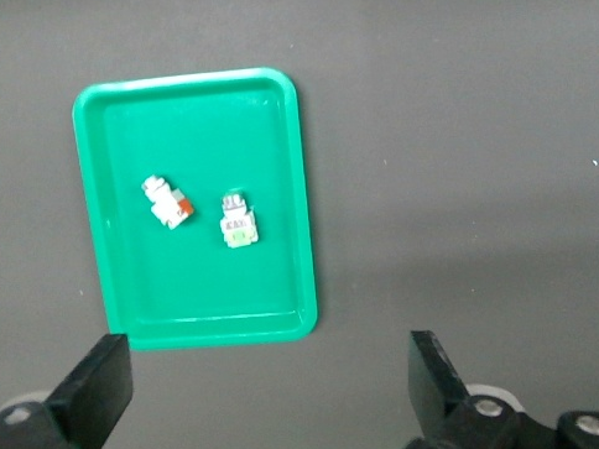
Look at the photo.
depth of the green tray near column 219, row 134 - 58.2 cm
the green tray near column 219, row 134 width estimate - 26.3 cm
